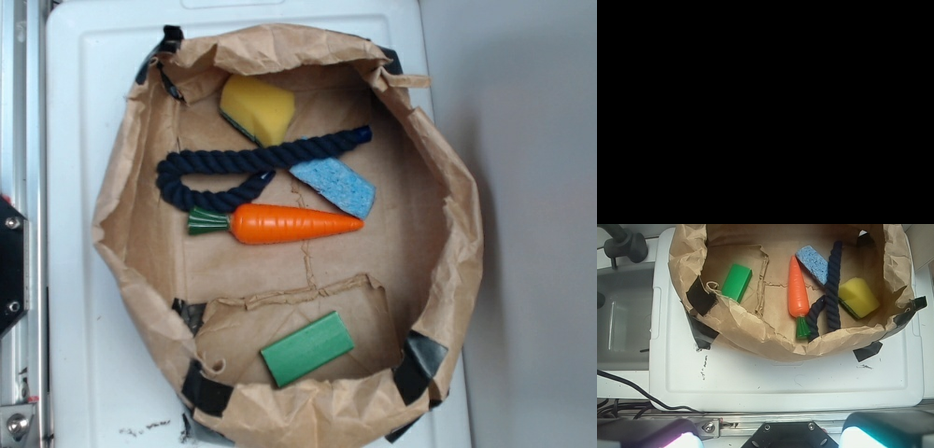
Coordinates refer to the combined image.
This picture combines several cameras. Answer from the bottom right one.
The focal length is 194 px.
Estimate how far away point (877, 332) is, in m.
0.16
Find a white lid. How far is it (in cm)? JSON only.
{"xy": [791, 378], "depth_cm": 28.5}
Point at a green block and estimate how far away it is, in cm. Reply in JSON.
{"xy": [737, 281], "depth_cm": 28.0}
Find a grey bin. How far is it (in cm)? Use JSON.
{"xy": [615, 319], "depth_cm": 35.1}
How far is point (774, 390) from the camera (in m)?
0.28
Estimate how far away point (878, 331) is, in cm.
16.0
